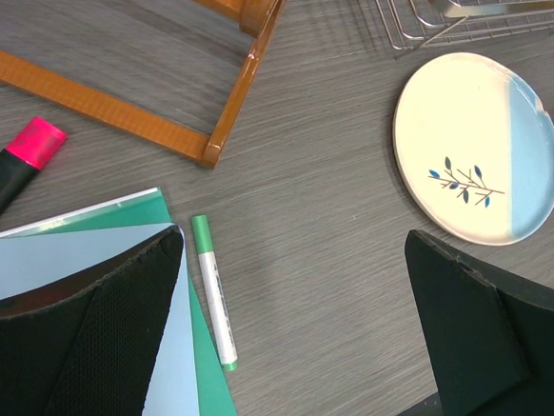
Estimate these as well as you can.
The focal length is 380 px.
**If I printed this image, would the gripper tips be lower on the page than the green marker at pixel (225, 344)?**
No.

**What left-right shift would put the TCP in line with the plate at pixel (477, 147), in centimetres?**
Estimate: 18.6 cm to the right.

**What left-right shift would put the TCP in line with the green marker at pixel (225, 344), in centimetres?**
Estimate: 5.8 cm to the left.

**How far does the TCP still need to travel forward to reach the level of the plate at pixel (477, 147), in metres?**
0.201 m ahead.

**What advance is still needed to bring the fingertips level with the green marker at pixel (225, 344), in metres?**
Around 0.010 m forward.

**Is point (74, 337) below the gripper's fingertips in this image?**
Yes.

